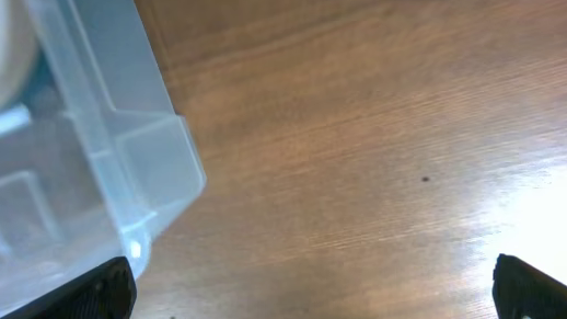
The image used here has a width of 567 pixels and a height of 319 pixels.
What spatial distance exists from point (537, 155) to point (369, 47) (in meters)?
0.160

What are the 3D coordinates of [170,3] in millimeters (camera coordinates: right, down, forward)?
(-97, -134, 306)

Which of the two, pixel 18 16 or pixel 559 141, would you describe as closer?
pixel 559 141

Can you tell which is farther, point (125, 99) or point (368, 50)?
point (125, 99)

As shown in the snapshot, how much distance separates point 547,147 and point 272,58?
23.4 cm

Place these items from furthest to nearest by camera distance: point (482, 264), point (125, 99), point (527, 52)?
1. point (125, 99)
2. point (482, 264)
3. point (527, 52)

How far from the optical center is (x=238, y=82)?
30.7 centimetres

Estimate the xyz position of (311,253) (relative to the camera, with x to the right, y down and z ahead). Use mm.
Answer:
(26, 85, 323)

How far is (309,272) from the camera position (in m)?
0.327

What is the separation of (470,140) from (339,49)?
129 millimetres

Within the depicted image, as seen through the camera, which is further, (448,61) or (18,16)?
(18,16)

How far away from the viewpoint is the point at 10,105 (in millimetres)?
354

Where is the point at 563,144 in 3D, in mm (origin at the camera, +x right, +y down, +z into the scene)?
(221, -12, 265)

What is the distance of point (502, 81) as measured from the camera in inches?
10.44

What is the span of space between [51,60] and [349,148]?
0.285 metres

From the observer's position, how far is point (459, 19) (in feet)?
0.864

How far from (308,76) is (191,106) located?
108mm

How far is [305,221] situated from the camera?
0.318m

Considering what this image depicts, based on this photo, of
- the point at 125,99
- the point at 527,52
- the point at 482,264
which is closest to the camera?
the point at 527,52

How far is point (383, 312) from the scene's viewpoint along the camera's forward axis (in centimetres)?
32.0

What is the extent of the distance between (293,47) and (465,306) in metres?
0.268

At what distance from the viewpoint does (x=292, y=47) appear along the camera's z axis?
0.292m

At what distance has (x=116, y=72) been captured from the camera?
327mm
